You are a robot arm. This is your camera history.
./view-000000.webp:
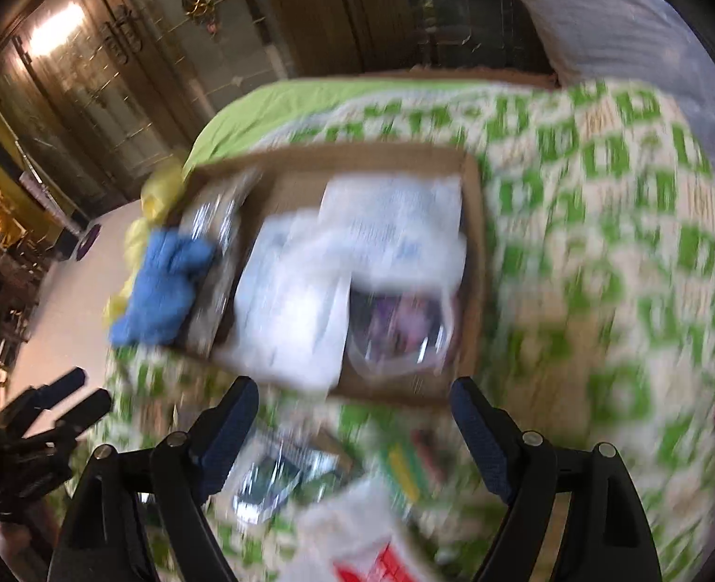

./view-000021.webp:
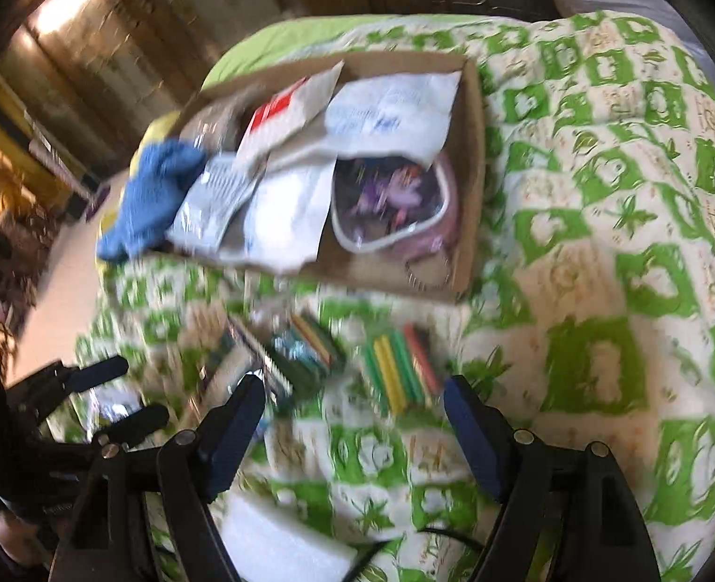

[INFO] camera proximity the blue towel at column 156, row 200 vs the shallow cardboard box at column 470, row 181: The shallow cardboard box.
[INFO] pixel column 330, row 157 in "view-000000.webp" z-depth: 243 millimeters.
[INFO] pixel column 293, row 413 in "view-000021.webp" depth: 160 millimeters.
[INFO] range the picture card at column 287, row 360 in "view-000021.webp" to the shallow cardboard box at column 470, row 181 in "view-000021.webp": 149 millimeters.
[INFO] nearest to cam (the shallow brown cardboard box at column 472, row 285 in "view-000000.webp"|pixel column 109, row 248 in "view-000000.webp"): The shallow brown cardboard box at column 472, row 285 in "view-000000.webp".
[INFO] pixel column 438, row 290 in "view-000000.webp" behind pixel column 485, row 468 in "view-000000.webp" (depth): 88 millimeters.
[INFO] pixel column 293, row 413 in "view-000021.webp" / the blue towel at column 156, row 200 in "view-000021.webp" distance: 194 millimeters.
